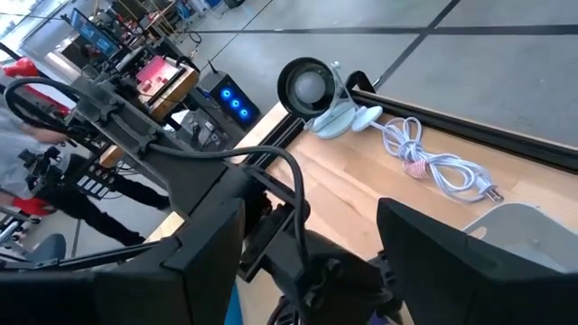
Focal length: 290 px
Input: At what distance from the camera does the spot at (x=317, y=192) appear, in cm? Reply in plain English.
Output: The spot at (x=317, y=192) has a depth from the camera of 56.5 cm.
Input: How far back from the lens is the spot at (x=329, y=123), in cm? Reply in plain English.
Output: Along the camera's viewing axis, the spot at (x=329, y=123) is 65.1 cm out.
Input: Tell me the distance from the camera to the spot at (x=438, y=135). In cm, please. Reply in plain English.
Output: Measured from the camera, the spot at (x=438, y=135) is 48.0 cm away.
Input: Please tell me the depth of the spot at (x=277, y=274) as seen from the camera. In cm, please. Reply in plain English.
Output: Seen from the camera, the spot at (x=277, y=274) lies at a depth of 21.9 cm.
Input: What's the depth to the spot at (x=458, y=268), in cm? Reply in plain English.
Output: Looking through the camera, the spot at (x=458, y=268) is about 6.4 cm away.
